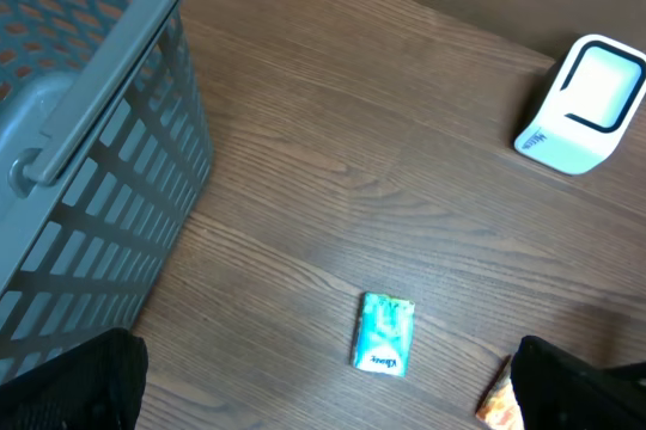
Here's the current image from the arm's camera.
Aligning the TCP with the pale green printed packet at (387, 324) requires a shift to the right.
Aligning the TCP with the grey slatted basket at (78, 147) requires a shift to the left.
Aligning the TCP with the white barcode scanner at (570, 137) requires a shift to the right.
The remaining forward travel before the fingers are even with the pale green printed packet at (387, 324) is 22.9 centimeters.
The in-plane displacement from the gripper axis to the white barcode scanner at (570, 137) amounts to 26.0 centimeters right and 3.3 centimeters down.
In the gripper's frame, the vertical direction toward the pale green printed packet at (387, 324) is down.
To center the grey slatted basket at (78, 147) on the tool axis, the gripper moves 10.3 centimeters left and 2.7 centimeters up.
